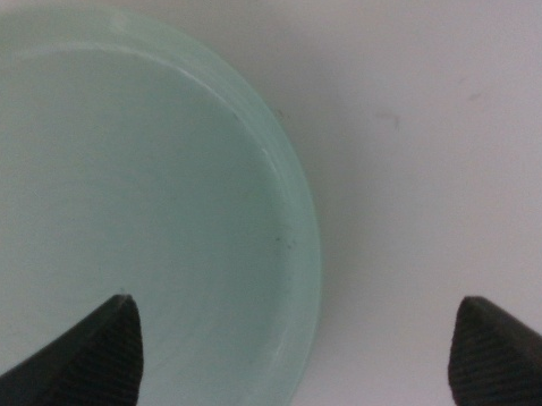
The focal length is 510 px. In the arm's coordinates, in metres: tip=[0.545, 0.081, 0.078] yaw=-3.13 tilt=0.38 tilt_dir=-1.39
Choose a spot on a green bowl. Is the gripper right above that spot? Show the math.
Green bowl: at (103, 177)
Spot straight below the gripper: (295, 292)
Error right in the image: about -0.075 m
Error up in the image: about 0.045 m
Image right, in the arm's axes = (cos(yaw), sin(yaw)) = (cos(-3.13), sin(-3.13)) = (-1.000, -0.012)
Image up, in the arm's axes = (-sin(yaw), cos(yaw)) = (0.012, -1.000)
Move = error right * image right + error up * image up = -0.075 * (-1.000, -0.012) + 0.045 * (0.012, -1.000) = (0.076, -0.044) m
Target = tip + move = (0.545, 0.081) + (0.076, -0.044) = (0.621, 0.037) m
Distance to move = sqrt(0.076^2 + (-0.044)^2) = 0.088 m
Lined up (within 0.02 m)? 0.088 >= 0.02, so no
